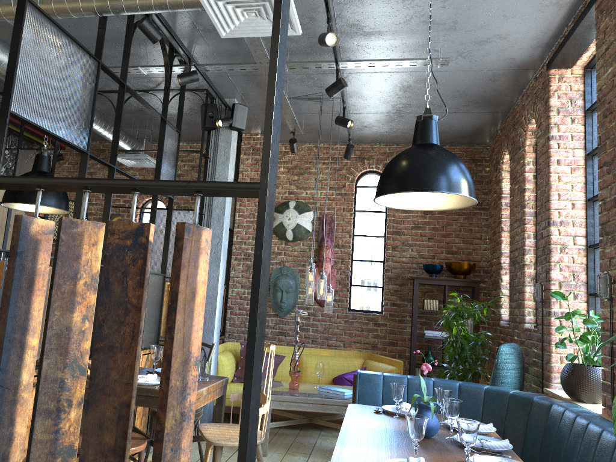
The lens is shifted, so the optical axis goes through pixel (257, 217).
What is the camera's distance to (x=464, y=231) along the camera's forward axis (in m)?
6.24

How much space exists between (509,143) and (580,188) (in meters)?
1.46

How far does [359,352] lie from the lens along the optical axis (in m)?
6.24

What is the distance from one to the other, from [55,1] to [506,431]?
3873 millimetres

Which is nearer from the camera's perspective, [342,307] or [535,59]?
[535,59]

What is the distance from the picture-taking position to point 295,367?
4.75 meters

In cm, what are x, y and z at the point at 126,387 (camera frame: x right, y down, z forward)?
(-16, 21, 66)

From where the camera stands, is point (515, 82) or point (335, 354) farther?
point (335, 354)

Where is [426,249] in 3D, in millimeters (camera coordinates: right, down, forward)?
(2016, 381, 6316)

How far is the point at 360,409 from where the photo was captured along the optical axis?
326cm

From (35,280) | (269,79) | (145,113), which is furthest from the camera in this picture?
(145,113)

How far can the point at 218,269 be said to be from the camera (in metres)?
5.26

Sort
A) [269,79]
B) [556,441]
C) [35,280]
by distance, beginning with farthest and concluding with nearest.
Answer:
[556,441] → [35,280] → [269,79]

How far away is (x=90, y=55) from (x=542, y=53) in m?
3.35

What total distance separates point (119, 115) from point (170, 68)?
99 centimetres

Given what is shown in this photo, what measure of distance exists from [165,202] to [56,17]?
13.0 ft

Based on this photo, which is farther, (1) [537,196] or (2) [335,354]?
(2) [335,354]

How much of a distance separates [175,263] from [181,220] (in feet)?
15.0

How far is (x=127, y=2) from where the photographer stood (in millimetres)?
3138

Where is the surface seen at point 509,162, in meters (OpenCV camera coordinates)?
(2.47, -0.54, 5.20)

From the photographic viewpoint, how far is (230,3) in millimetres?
3011

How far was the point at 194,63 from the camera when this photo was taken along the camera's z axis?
4350 mm

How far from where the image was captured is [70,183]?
0.70m
